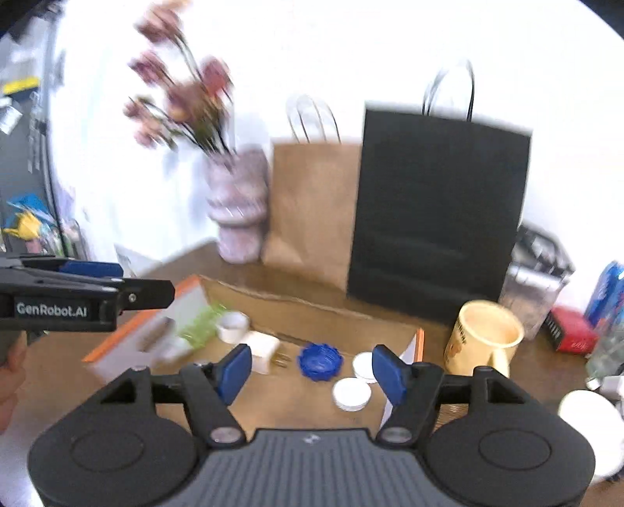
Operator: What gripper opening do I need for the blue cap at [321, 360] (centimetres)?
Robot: roughly 5.6 centimetres
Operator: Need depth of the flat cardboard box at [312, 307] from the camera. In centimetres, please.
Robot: roughly 37.5 centimetres
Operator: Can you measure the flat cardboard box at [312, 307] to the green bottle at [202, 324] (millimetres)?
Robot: roughly 167 millimetres
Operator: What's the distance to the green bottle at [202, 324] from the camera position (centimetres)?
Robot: roughly 40.3 centimetres
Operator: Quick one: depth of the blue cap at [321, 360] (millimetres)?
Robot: roughly 351 millimetres
